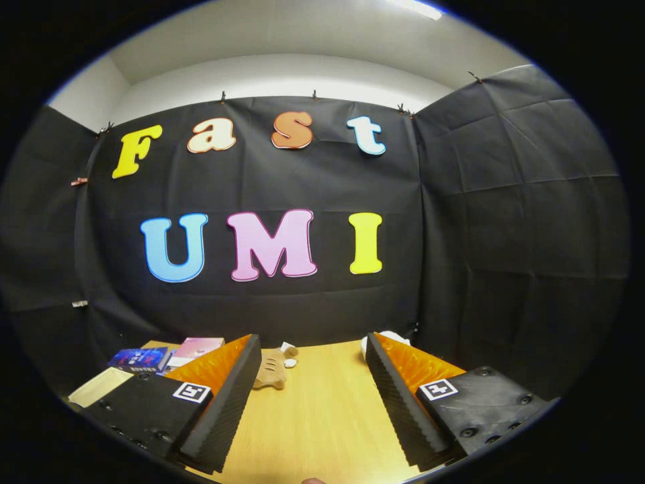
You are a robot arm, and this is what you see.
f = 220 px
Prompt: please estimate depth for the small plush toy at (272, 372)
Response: 52.9 cm.

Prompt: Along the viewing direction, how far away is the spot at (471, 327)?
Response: 79.3 cm.

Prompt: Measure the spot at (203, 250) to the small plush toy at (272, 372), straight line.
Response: 62.0 cm.

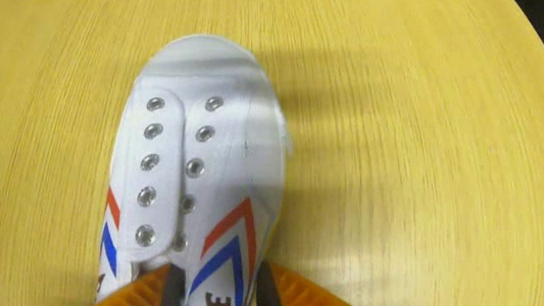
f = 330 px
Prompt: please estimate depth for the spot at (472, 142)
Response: 19.1 cm.

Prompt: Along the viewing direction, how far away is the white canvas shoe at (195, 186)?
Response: 13.8 cm.

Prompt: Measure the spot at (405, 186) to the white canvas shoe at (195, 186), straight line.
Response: 11.9 cm.

